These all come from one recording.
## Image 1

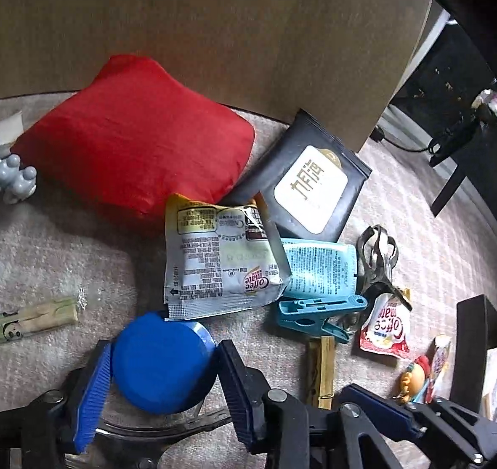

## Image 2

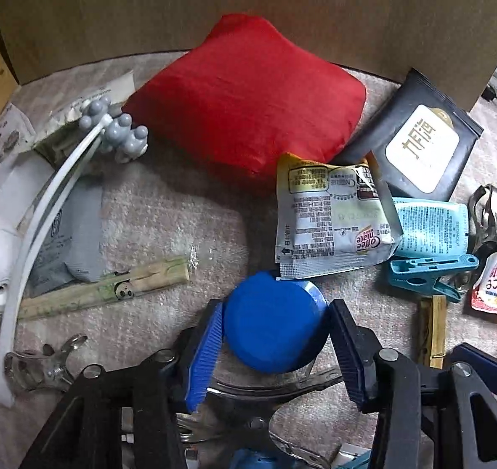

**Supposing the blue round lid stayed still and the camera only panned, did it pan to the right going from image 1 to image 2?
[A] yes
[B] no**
[B] no

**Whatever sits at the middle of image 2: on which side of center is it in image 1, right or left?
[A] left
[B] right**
[A] left

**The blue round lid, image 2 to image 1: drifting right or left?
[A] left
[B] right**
[A] left

